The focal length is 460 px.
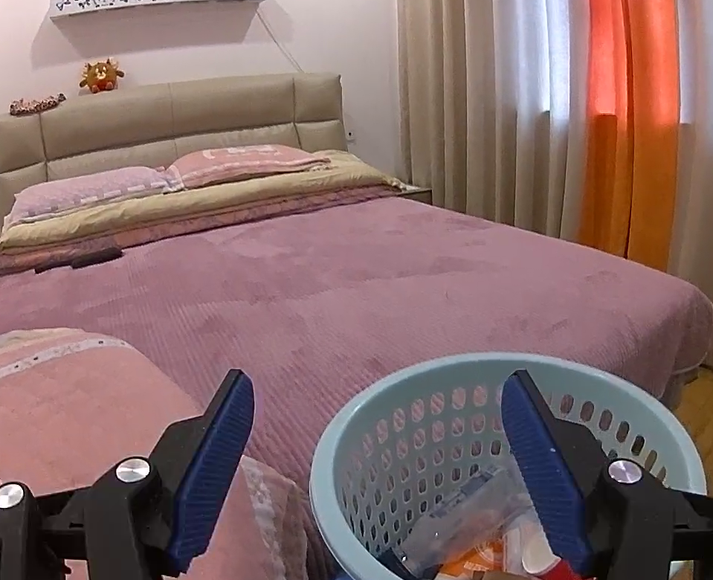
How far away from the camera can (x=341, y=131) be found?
98.40 inches

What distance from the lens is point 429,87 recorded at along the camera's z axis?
2.431 m

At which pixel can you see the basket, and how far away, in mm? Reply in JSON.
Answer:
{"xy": [505, 520], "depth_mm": 369}

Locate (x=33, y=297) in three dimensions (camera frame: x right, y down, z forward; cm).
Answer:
(-94.0, 3.2, 109.4)

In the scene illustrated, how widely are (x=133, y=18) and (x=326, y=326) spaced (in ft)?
6.944

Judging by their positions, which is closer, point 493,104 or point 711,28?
point 711,28

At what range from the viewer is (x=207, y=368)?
2.428 feet

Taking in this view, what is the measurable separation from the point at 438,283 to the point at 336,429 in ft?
2.465

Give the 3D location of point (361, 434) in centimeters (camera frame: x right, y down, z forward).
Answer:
(0.3, 11.0, 33.8)

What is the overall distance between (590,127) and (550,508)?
1929 mm

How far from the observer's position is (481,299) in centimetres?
94.2

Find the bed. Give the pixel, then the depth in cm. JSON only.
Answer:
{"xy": [352, 297], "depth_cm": 99.0}

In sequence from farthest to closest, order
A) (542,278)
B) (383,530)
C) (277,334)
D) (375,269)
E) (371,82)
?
(371,82), (375,269), (542,278), (277,334), (383,530)

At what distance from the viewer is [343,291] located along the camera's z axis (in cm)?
102.4

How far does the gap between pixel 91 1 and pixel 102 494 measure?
99.77 inches

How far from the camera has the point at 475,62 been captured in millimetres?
2048

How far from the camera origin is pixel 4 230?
1.389m

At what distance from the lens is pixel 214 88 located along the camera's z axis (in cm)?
210.8

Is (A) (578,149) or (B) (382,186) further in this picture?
(B) (382,186)
